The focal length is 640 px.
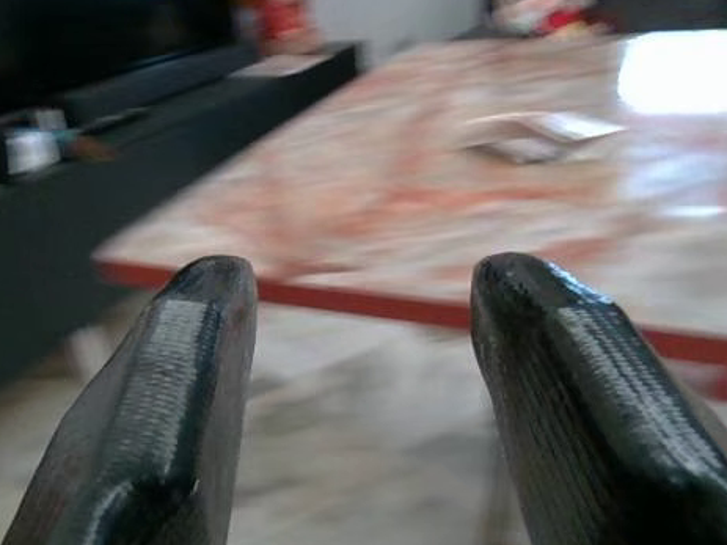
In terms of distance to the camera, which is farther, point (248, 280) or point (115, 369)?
point (248, 280)

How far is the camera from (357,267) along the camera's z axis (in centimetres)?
36.7

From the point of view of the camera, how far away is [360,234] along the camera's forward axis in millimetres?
406

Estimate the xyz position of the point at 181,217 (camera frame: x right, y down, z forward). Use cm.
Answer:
(-13.4, -4.1, 46.3)

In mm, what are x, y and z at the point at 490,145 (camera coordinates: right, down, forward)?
(103, -104, 522)

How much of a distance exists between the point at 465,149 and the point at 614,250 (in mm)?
207

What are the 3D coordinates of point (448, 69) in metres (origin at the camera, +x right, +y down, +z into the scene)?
(0.113, -0.272, 0.850)

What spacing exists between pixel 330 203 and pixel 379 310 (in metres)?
0.141

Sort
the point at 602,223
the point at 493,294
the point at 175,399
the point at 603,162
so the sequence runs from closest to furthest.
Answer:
1. the point at 175,399
2. the point at 493,294
3. the point at 602,223
4. the point at 603,162

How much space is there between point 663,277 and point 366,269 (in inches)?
5.98

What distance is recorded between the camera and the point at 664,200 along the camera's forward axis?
1.370 feet

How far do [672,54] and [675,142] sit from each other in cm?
38.7

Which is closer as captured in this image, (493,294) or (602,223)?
(493,294)

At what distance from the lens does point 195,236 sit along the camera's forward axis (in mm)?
430

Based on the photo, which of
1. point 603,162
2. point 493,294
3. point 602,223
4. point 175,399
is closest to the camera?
point 175,399

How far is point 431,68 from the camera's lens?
0.868m

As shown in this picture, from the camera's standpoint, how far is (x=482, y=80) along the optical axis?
0.785m

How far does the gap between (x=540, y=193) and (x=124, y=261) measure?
279mm

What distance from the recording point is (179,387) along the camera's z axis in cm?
6.1

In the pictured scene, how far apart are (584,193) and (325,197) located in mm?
180

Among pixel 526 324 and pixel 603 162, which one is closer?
pixel 526 324

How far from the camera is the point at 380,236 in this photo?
40.1 cm

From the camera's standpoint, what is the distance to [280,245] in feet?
1.323
